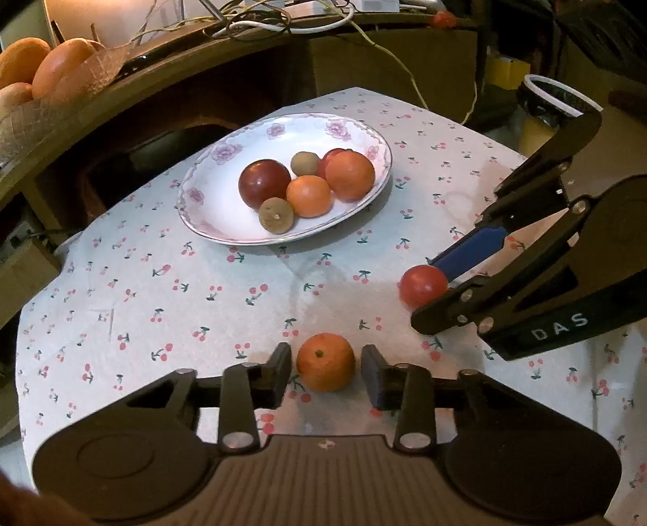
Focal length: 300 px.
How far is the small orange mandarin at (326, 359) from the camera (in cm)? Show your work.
Actual size: about 3.1 cm
Edges: (326, 332), (326, 392)
Size in the image = 392 - 332 = 60 px
Distance from the camera = focal length * actual size / size in the image = 300 * 3.1 / 60 = 15.5 cm
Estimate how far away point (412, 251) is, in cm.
20.6
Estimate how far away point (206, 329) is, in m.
0.189
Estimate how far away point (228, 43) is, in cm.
25.2
